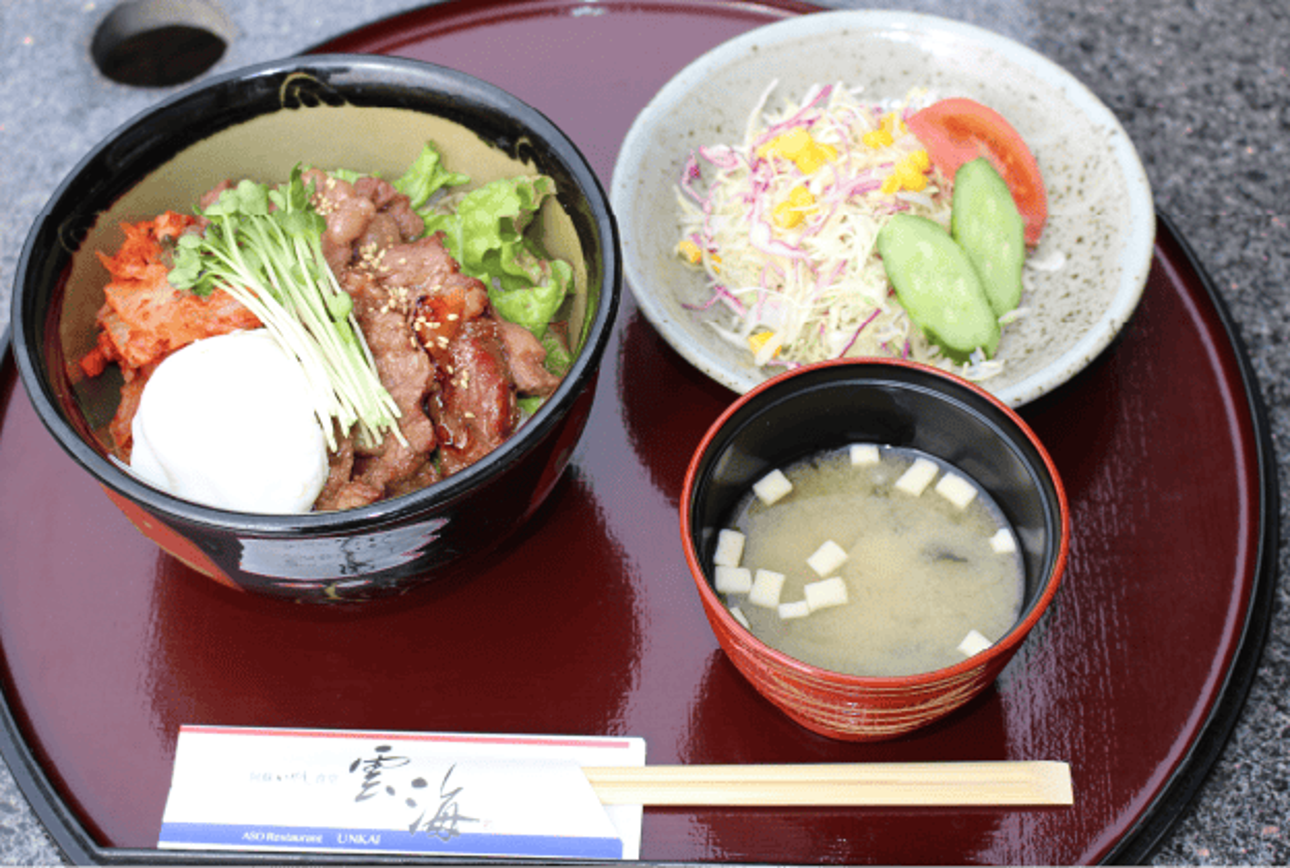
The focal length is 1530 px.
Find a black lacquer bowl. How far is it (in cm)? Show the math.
Location: (269, 151)
Edges: (83, 160), (563, 466)
Size in pixels = sqrt((563 - 83)**2 + (466 - 160)**2) = 569 px
Real size ~ 15.5 cm
Distance = focal length * real size / size in pixels = 1530 * 15.5 / 569 = 41.7 cm
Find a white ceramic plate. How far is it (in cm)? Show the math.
Location: (887, 71)
Edges: (627, 137), (1152, 215)
Size in pixels = sqrt((1152 - 627)**2 + (215 - 137)**2) = 531 px
Real size ~ 17.0 cm
Distance = focal length * real size / size in pixels = 1530 * 17.0 / 531 = 49.0 cm
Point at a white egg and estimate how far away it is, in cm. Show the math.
Location: (232, 426)
Edges: (147, 385), (325, 476)
Size in pixels = sqrt((325 - 147)**2 + (476 - 385)**2) = 200 px
Real size ~ 5.2 cm
Distance = focal length * real size / size in pixels = 1530 * 5.2 / 200 = 39.8 cm
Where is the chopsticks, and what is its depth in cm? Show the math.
Location: (840, 784)
Edges: (592, 784), (1067, 784)
Size in pixels = 1067 - 592 = 475 px
Real size ~ 12.2 cm
Distance = focal length * real size / size in pixels = 1530 * 12.2 / 475 = 39.3 cm
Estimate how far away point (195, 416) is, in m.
0.397
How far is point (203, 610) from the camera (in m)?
0.428
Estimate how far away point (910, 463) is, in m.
0.424
